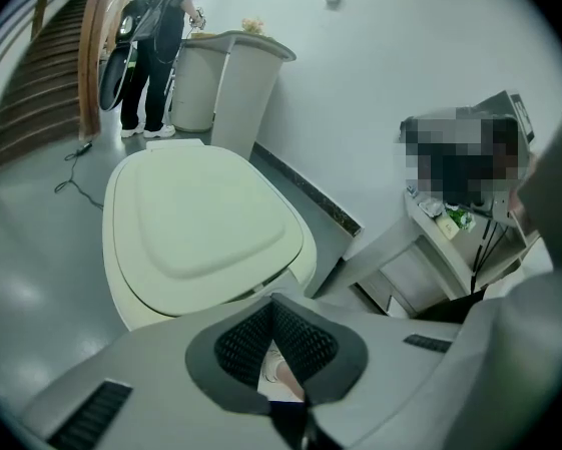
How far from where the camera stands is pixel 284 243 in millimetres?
162

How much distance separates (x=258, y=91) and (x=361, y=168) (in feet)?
2.468

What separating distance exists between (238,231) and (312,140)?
1.037 metres

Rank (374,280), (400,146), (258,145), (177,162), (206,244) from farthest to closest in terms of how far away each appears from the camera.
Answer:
(258,145)
(374,280)
(400,146)
(177,162)
(206,244)

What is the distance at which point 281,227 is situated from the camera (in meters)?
0.171

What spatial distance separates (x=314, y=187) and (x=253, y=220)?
1.000 m

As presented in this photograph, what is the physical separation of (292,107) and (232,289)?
1.231 metres

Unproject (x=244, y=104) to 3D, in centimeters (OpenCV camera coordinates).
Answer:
(-19.9, -68.5, 70.2)

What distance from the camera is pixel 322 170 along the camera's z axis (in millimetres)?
1004

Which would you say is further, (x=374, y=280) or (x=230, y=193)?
(x=374, y=280)

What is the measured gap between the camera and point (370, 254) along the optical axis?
2.488 feet

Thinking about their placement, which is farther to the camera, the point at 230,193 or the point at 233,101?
the point at 233,101

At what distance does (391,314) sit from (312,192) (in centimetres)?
103.5

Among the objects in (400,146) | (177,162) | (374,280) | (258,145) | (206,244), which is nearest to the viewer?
(206,244)

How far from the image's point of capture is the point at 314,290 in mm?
700

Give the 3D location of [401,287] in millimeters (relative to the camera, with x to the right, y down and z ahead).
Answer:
(825, 431, 855)

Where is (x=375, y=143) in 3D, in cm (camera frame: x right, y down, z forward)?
(54.4, -45.8, 72.6)

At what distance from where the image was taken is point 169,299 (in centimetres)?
8.6

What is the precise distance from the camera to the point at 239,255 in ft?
0.427

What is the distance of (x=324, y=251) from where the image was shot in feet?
2.850

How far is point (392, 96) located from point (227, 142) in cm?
100.4

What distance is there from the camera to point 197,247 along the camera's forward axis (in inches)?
4.62
